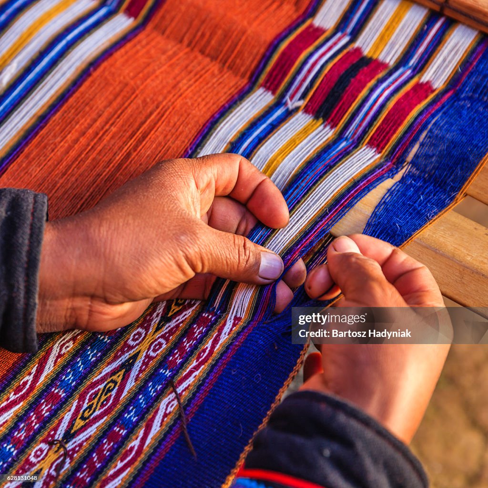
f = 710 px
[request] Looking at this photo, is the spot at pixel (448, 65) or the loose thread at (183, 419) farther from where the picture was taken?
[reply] The more distant is the spot at pixel (448, 65).
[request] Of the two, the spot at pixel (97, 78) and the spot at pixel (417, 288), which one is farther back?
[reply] The spot at pixel (97, 78) is more distant.
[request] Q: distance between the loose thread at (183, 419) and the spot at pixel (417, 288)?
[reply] Close to 0.14 metres.
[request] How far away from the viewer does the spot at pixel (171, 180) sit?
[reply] About 0.37 metres from the camera.
